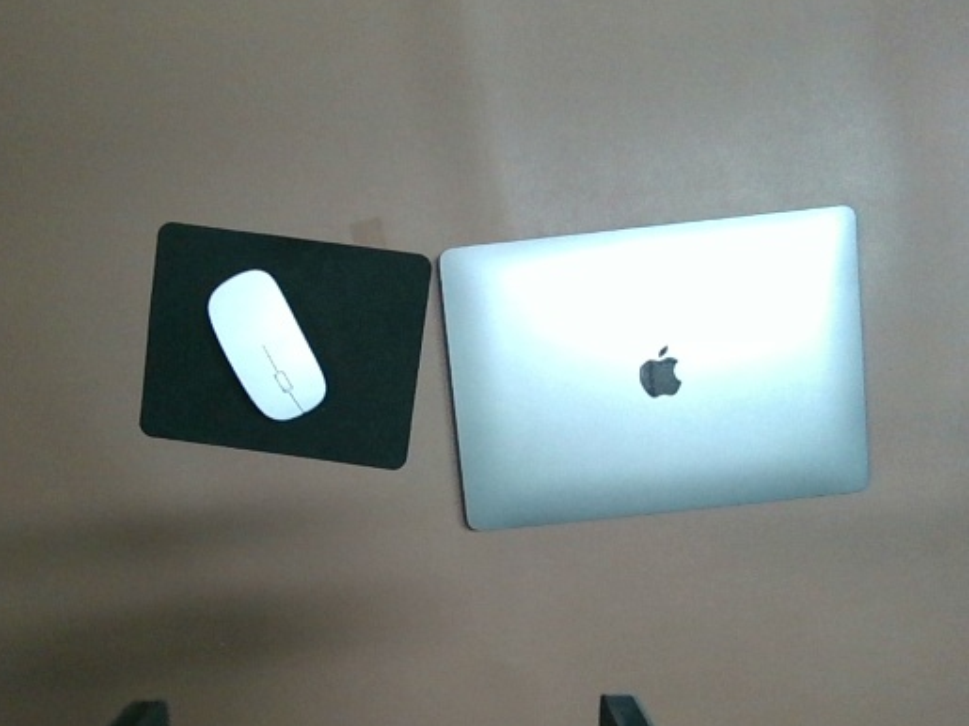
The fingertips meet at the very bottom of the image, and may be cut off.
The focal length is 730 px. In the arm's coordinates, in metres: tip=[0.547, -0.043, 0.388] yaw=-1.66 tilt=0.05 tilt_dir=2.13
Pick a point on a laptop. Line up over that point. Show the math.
Laptop: pixel (648, 369)
Where the gripper would land: (441, 460)
Error right in the picture ≈ 0.155 m
Error up in the picture ≈ 0.066 m
Picture right, in the arm's axes = (cos(yaw), sin(yaw)) = (cos(-1.66), sin(-1.66)) = (-0.089, -0.996)
Picture up, in the arm's axes = (-sin(yaw), cos(yaw)) = (0.996, -0.089)
Move = error right × picture right + error up × picture up = 0.155 × (-0.089, -0.996) + 0.066 × (0.996, -0.089) = (0.052, -0.160) m
Goal = tip + move = (0.547, -0.043) + (0.052, -0.160) = (0.599, -0.203) m
Distance to move = √(0.052² + (-0.160)²) = 0.168 m
Lined up before the move (within 0.02 m)? 0.168 ≥ 0.02, so no
